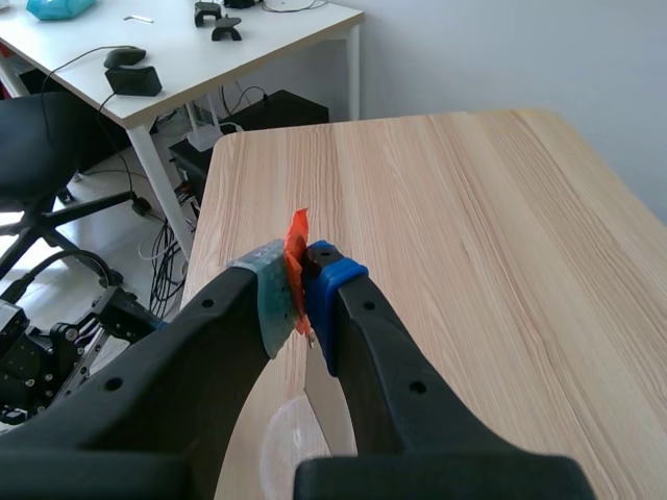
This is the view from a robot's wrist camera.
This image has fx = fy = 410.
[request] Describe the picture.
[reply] A black gripper with blue and teal wrapping on its tips and an orange piece between them is held over a light wood-grain tabletop, with a white desk, a black chair and cables behind.
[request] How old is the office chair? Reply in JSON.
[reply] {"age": null, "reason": "can't tell from the photo"}
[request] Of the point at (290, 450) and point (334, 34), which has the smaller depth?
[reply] Closer: the point at (290, 450)
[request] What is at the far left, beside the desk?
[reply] A black office chair
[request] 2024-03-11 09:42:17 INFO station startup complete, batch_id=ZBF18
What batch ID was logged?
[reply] ZBF18
